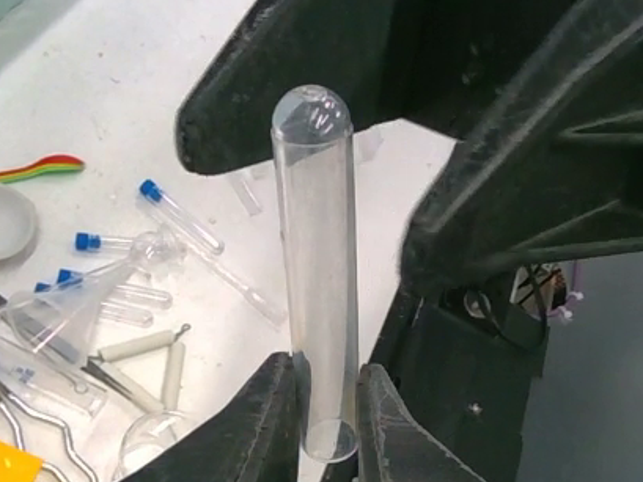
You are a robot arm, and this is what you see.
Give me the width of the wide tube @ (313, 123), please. 1.2 cm
